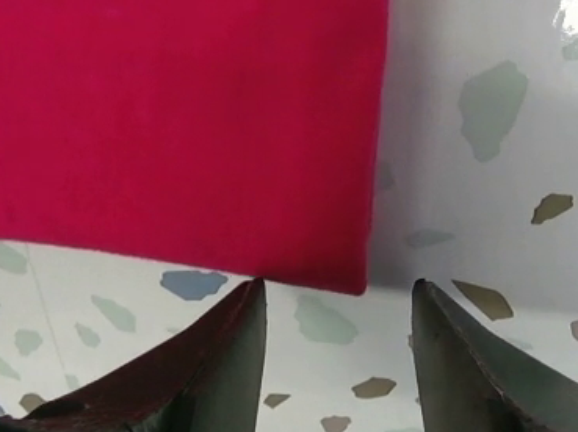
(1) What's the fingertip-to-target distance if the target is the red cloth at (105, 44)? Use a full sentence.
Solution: The red cloth at (105, 44) lies roughly 3.0in from the fingertips.
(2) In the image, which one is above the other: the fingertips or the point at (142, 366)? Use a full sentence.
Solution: In the image, the fingertips are above the point at (142, 366).
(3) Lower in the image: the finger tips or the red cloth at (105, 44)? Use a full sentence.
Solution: In the image, the finger tips appear lower than the red cloth at (105, 44).
